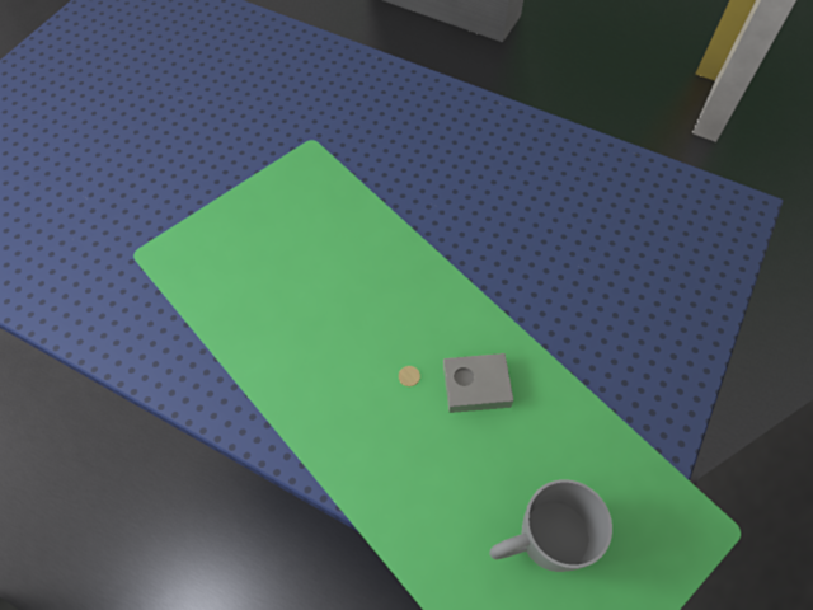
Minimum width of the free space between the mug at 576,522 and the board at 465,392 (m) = 0.093
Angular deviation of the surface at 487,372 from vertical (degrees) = 90
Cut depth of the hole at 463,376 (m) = 0.007
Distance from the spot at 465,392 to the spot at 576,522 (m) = 0.154
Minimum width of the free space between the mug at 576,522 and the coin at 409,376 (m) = 0.161
